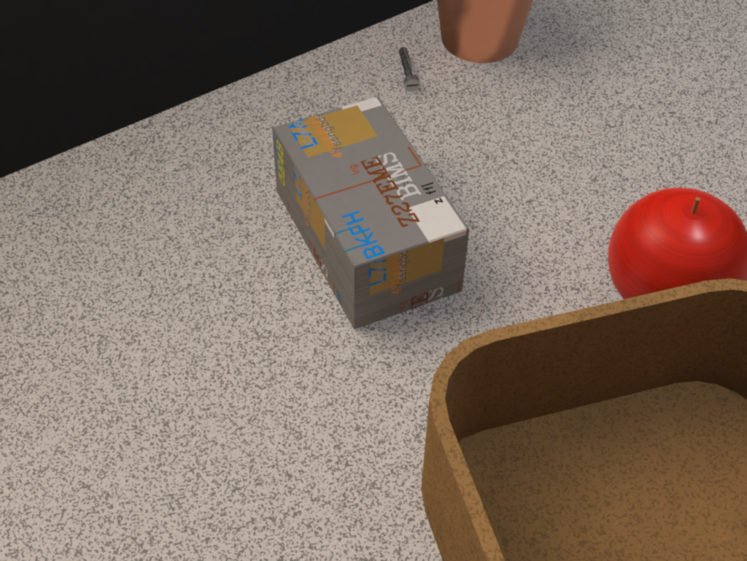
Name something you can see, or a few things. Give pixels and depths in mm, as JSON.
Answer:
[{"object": "box", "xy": [369, 211], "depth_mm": 626}]

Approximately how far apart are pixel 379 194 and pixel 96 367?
0.18 meters

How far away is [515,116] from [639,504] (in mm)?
289

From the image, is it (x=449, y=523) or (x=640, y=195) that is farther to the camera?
(x=640, y=195)

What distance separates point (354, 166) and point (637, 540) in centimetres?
25.1

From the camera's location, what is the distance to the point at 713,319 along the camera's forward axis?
1.895ft

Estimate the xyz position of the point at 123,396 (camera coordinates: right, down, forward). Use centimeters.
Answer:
(-13.2, 6.1, 61.1)

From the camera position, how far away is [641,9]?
2.731 feet

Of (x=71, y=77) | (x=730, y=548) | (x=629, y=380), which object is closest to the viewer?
(x=730, y=548)

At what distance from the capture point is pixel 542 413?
601 millimetres

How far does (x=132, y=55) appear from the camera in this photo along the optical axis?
2.881ft

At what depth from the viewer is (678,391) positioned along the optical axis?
61.5 cm

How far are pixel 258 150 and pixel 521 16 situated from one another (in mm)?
198

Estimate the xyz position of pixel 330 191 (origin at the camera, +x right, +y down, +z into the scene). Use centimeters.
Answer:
(-2.4, -4.9, 63.5)

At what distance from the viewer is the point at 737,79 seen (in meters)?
0.78

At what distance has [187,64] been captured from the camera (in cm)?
91.6

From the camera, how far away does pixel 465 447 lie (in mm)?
591

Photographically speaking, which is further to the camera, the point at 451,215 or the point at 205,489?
the point at 451,215
